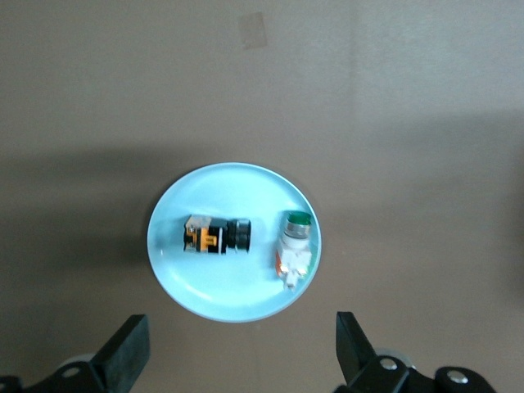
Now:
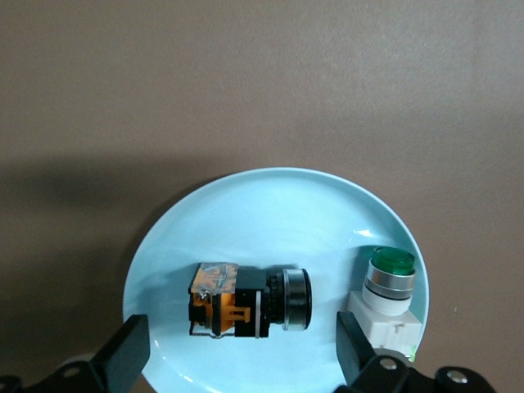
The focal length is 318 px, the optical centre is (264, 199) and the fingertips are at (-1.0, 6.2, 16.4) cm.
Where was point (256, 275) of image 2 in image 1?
[222, 221]
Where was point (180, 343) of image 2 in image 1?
[178, 259]
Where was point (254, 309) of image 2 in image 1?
[218, 237]
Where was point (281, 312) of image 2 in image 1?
[233, 241]
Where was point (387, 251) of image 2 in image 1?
[296, 213]
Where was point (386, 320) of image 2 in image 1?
[292, 250]
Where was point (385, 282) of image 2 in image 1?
[292, 229]
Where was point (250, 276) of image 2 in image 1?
[218, 221]
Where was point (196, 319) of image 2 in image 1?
[187, 241]
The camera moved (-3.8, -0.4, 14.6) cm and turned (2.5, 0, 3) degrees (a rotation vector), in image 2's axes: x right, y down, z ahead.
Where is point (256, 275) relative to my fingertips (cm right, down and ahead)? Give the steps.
Same point in image 1: (222, 221)
Lens distortion: small
Corrected for the turn = (222, 221) rotated by (-2.5, 0, -3) degrees = (223, 237)
Disparity in y = 237 - 275 = -38 px
Pixels from centre = 237 - 199 = 38 px
Depth = (focal length · move down - pixels from centre · move ahead) / disparity = (318 · (-0.4) - 38 · 14.6) / (-38) = (-127.2 - 554.8) / (-38) = -682 / (-38) = 17.9 cm
Right of the camera = (x - centre x) · depth / focal length = (256 - 264) · 17.9 / 318 = -0.5 cm
Down from the camera = (y - centre y) · depth / focal length = (275 - 199) · 17.9 / 318 = 4.3 cm
From the fingertips = (right, down, depth) - fingertips = (-0.5, 4.3, 17.9) - (-1.0, 6.2, 16.4) = (0.5, -1.9, 1.5) cm
Is that point where the fingertips would close? no
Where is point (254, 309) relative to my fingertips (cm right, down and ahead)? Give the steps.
Same point in image 1: (218, 237)
Lens distortion: small
Corrected for the turn = (218, 237) rotated by (-2.5, 0, -3) degrees = (220, 254)
Disparity in y = 254 - 309 = -55 px
Pixels from centre = 254 - 199 = 55 px
Depth = (focal length · move down - pixels from centre · move ahead) / disparity = (318 · (-0.4) - 55 · 14.6) / (-55) = (-127.2 - 803) / (-55) = -930.2 / (-55) = 16.9 cm
Right of the camera = (x - centre x) · depth / focal length = (254 - 264) · 16.9 / 318 = -0.5 cm
Down from the camera = (y - centre y) · depth / focal length = (309 - 199) · 16.9 / 318 = 5.8 cm
From the fingertips = (right, down, depth) - fingertips = (-0.5, 5.8, 16.9) - (-1.0, 6.2, 16.4) = (0.5, -0.4, 0.5) cm
Is that point where the fingertips would close? maybe
